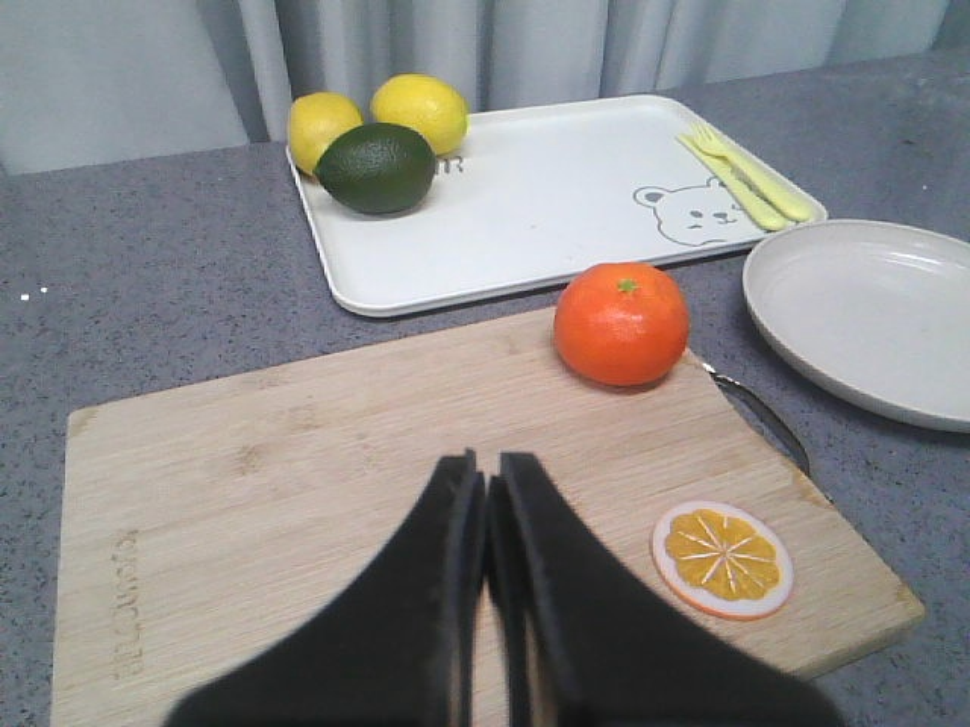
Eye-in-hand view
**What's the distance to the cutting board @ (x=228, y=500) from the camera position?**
Somewhere near 13 inches.

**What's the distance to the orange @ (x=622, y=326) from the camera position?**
Somewhere near 15 inches.

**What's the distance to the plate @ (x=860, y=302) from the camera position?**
Somewhere near 19 inches.

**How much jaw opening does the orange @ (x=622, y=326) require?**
I'd put it at 3 inches.

